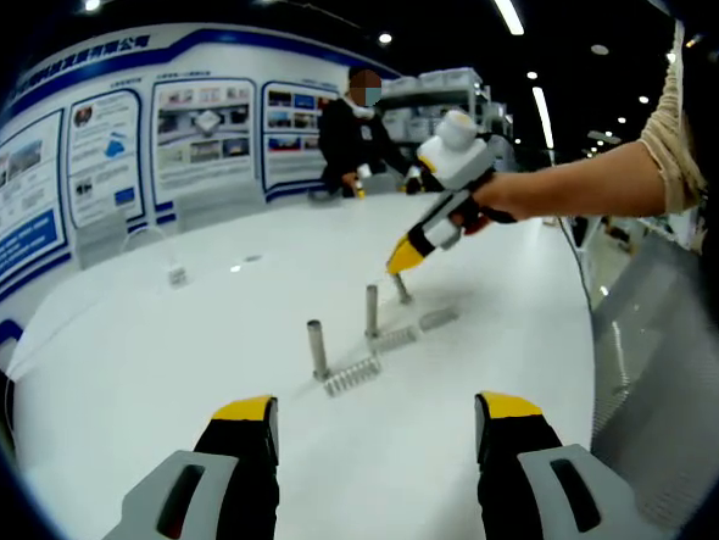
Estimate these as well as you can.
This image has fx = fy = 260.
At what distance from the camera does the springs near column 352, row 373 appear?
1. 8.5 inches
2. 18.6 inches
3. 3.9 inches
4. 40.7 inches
1.
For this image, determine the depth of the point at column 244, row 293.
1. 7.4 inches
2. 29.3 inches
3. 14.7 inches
3.
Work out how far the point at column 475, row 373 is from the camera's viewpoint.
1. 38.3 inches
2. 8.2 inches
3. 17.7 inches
2.
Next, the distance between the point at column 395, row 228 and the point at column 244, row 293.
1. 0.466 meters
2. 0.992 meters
1.
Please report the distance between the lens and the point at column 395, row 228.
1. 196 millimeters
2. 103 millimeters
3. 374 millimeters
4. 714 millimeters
4.
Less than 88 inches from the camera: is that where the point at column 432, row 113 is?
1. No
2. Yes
1.
